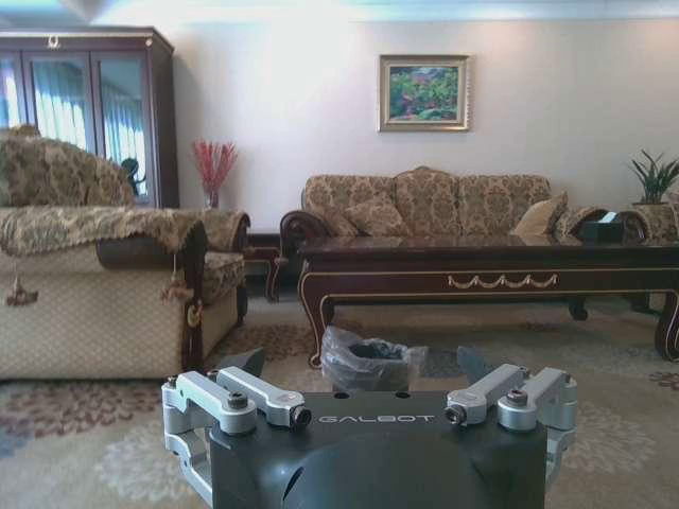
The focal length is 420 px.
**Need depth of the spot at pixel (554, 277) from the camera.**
5.6 feet

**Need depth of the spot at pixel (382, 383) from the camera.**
3.5 feet

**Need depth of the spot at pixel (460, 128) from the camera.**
12.0 feet

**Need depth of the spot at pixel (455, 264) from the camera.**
5.6 feet

